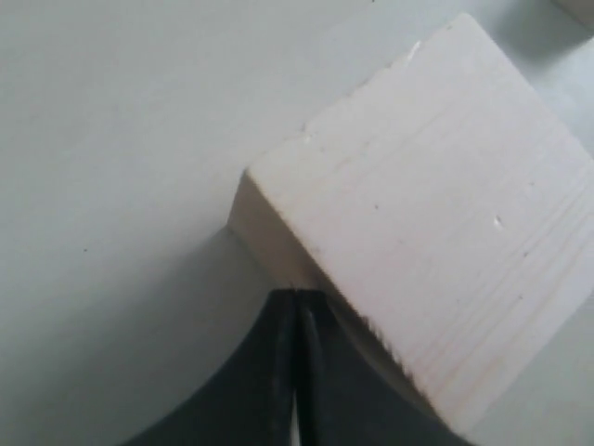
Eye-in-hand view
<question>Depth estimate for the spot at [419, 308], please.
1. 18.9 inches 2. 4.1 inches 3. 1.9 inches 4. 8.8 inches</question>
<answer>2</answer>
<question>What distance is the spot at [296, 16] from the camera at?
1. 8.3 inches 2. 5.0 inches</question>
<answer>1</answer>
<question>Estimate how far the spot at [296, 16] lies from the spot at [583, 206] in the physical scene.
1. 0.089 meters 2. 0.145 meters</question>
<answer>2</answer>
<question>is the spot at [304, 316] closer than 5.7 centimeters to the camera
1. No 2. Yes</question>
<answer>1</answer>
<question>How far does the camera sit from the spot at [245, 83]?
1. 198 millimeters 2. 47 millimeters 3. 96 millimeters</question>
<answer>1</answer>
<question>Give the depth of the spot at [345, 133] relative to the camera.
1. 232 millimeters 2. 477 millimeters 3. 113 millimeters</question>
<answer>3</answer>
